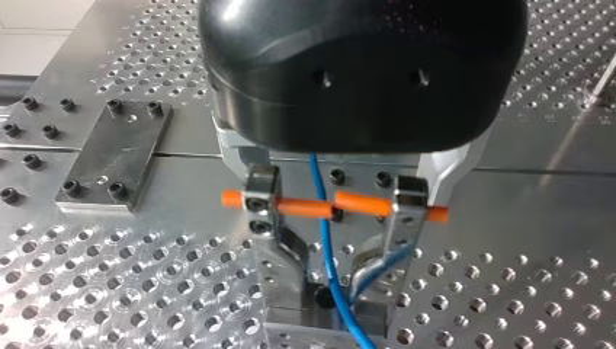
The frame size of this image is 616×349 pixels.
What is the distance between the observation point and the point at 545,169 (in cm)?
30.0

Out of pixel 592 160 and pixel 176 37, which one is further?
pixel 176 37

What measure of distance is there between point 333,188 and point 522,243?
0.119m

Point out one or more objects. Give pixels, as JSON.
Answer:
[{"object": "blue cable", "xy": [324, 224]}]

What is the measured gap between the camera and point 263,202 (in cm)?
7.7

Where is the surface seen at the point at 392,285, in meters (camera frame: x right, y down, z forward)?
(0.017, 0.021, 0.096)

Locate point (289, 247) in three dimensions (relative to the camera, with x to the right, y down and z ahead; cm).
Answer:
(-0.5, 1.2, 9.2)

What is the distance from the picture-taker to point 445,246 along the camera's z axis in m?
0.262

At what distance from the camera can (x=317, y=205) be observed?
8.1 cm

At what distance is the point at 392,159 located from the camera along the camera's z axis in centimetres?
30.8

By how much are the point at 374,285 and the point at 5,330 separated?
0.751 ft

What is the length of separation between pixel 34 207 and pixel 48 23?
5.330 feet

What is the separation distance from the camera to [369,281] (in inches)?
3.77

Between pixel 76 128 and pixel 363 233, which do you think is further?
pixel 76 128

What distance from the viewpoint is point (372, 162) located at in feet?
1.005

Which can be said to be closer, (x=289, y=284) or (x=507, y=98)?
(x=289, y=284)

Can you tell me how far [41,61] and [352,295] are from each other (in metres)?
1.729

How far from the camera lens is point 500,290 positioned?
24.5 cm
